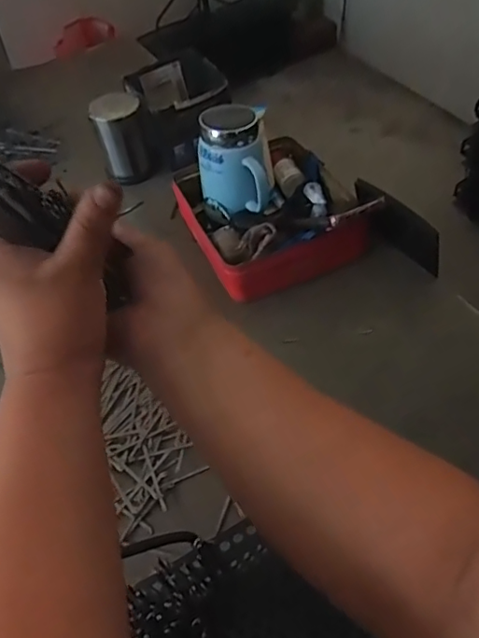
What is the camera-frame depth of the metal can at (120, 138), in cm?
86.1
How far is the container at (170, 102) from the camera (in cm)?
88.6
